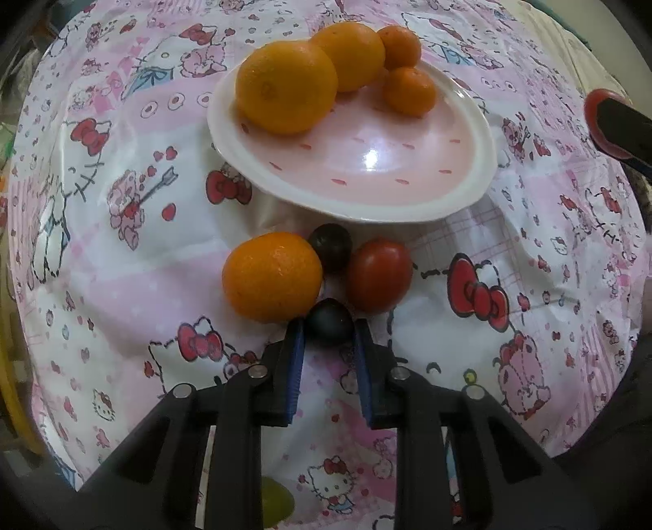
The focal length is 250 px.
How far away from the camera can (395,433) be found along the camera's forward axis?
0.353 ft

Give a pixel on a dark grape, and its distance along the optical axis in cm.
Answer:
(329, 326), 11.2 cm

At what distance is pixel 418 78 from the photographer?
14.0 cm

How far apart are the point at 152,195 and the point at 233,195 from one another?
1.96 inches

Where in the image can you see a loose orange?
[272,276]

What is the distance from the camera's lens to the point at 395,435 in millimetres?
107

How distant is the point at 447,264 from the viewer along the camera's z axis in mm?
138

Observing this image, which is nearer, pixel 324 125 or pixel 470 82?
pixel 324 125

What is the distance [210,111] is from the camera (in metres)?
0.120

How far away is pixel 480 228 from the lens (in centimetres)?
14.4

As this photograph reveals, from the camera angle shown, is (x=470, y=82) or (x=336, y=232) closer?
(x=336, y=232)

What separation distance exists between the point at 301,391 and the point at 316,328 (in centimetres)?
3.5

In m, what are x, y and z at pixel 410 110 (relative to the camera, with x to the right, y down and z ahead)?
(0.062, -0.113, 0.156)

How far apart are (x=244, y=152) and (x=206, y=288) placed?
0.241ft

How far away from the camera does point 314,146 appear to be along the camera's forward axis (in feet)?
0.489

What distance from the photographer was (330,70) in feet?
0.383

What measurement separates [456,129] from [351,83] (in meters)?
0.088

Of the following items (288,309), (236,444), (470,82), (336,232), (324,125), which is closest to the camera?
(236,444)

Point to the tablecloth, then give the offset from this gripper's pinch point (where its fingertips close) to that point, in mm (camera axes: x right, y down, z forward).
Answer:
(489,326), offset (101, 5, -1)

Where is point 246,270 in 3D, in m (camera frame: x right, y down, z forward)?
(-0.031, 0.003, 0.092)
